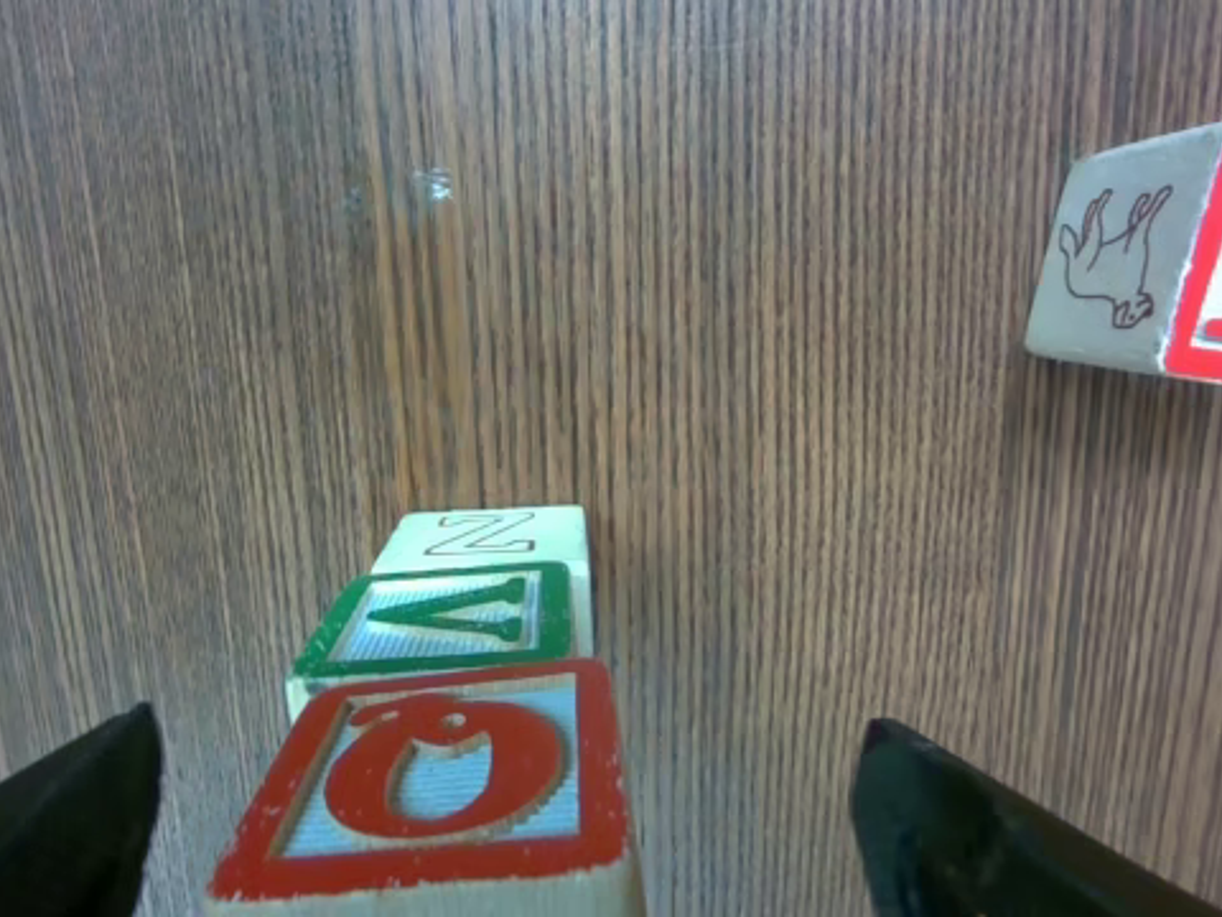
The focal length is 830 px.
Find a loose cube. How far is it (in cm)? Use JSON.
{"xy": [1190, 255], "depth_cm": 9.7}
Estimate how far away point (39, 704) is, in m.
0.16
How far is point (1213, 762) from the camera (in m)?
0.14
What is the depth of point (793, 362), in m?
0.13
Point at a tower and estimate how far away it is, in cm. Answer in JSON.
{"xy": [441, 625], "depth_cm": 9.4}
